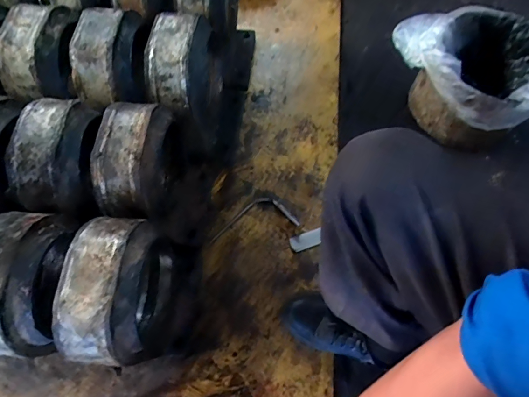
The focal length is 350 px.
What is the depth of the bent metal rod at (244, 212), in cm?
83.9
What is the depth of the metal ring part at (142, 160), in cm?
66.6
